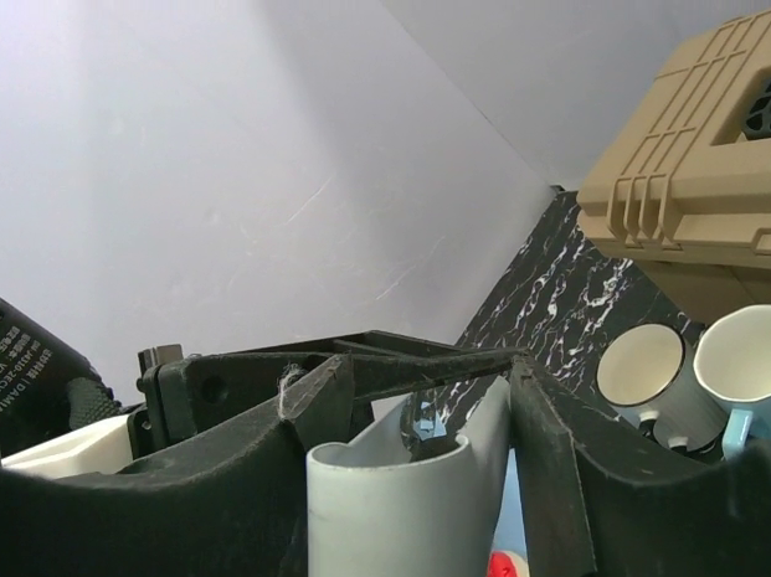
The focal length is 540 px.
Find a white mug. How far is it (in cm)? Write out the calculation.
Location: (651, 390)
Edge pixels: (615, 339), (715, 439)
Span in the image = sqrt((715 - 615)**2 + (439 - 339)**2) = 141 px
True span ~ 12.1 cm
Distance = focal length * true span / span in the image = 540 * 12.1 / 141 = 46.3 cm
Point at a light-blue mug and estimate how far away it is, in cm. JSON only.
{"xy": [764, 371], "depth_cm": 37.1}
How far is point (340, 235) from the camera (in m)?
0.859
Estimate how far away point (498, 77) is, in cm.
84.5
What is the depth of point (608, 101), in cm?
75.1
